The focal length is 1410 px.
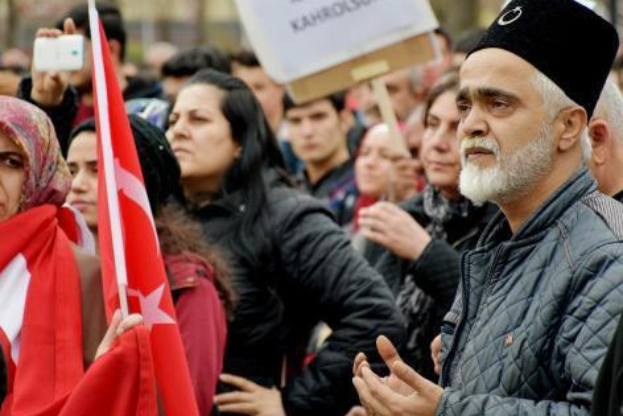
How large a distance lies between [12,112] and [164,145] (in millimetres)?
716

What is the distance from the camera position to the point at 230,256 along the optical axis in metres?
5.39

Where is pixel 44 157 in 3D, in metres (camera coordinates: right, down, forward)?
(-0.87, -0.16, 4.56)

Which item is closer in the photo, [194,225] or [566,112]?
[566,112]

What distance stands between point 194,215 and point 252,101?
0.56 metres

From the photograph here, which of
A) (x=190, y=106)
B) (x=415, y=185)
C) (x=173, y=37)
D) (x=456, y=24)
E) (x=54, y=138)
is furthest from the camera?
(x=173, y=37)

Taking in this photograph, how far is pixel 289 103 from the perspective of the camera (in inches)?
354

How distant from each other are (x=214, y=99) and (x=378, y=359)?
126 centimetres

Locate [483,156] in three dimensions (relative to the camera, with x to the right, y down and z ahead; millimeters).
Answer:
(453, -135, 3710)

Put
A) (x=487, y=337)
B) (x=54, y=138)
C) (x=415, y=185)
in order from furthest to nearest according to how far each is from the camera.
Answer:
1. (x=415, y=185)
2. (x=54, y=138)
3. (x=487, y=337)

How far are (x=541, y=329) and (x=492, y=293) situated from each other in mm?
247

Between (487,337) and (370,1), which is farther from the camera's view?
(370,1)

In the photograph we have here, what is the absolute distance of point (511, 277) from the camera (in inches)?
140

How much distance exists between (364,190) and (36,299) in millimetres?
3452

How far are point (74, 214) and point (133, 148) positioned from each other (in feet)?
2.07

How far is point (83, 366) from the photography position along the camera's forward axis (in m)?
4.16

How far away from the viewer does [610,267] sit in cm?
335

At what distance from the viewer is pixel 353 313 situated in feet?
17.5

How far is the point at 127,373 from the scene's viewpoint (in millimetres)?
3801

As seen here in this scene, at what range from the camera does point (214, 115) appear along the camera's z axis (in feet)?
18.8

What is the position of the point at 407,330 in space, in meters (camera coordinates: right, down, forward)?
(0.37, 0.48, 5.47)

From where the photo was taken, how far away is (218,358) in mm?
4796
